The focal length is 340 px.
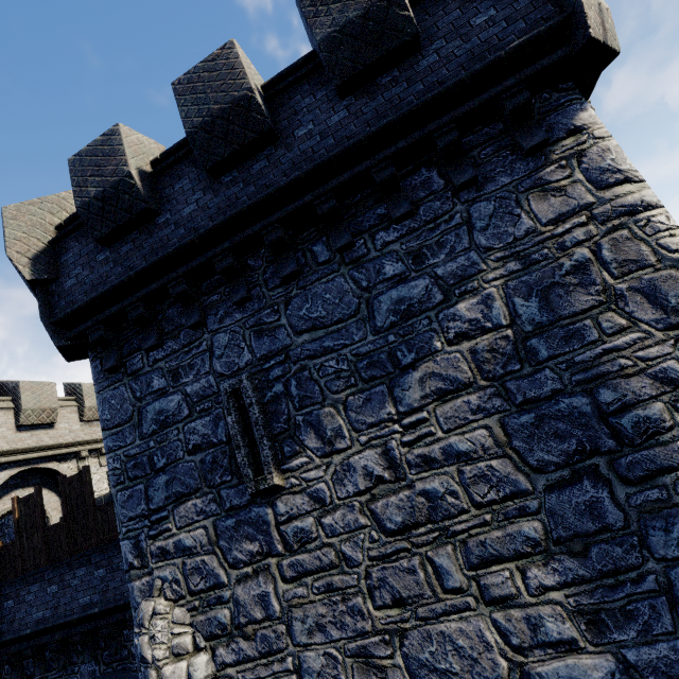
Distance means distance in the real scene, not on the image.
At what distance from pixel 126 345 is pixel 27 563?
28.8 ft

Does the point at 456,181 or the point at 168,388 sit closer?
the point at 456,181

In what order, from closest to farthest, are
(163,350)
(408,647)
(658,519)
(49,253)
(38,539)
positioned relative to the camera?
(658,519) < (408,647) < (163,350) < (49,253) < (38,539)

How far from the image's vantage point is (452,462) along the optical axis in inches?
179

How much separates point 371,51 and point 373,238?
2.65 meters

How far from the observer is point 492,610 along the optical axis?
4160 mm

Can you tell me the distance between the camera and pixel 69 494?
9836 mm

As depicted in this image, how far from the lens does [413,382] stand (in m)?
4.87

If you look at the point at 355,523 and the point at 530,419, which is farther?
the point at 355,523

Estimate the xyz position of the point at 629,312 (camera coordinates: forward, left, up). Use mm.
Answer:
(4199, -3589, 335)

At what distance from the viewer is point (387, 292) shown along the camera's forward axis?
5188 millimetres

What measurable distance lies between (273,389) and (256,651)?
3.79m

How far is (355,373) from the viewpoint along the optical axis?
5145mm

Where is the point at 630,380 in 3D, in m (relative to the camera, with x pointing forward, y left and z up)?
(4.09, -3.51, -0.49)

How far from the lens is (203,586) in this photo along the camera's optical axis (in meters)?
5.38

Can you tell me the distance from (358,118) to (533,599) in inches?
274

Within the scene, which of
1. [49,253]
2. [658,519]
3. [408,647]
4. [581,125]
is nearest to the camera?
[658,519]

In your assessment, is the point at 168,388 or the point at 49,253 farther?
the point at 49,253

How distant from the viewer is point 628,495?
3930 millimetres

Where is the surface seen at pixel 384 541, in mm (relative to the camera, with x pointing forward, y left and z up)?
(4660, -619, -2774)

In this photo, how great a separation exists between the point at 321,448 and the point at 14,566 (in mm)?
11755

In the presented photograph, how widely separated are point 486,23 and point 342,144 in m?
2.57

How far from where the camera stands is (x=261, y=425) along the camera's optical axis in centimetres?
538
